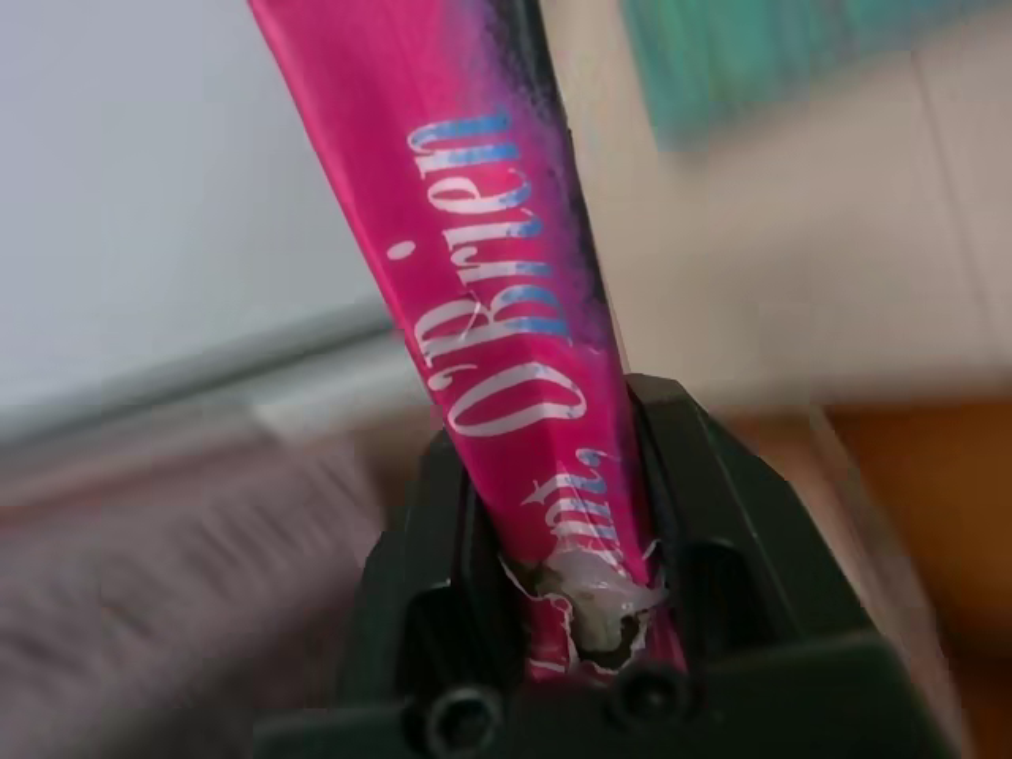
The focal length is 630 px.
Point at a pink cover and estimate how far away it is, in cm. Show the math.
Location: (437, 130)
Edges: (404, 337), (594, 257)
Span in the image = √((594 - 404)² + (337 - 257)²) = 206 px
Actual span ≈ 2.0 cm
Depth = focal length · actual span / span in the image = 630 · 2.0 / 206 = 6.1 cm
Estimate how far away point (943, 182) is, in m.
0.278
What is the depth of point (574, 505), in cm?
6.8
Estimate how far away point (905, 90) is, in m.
0.285
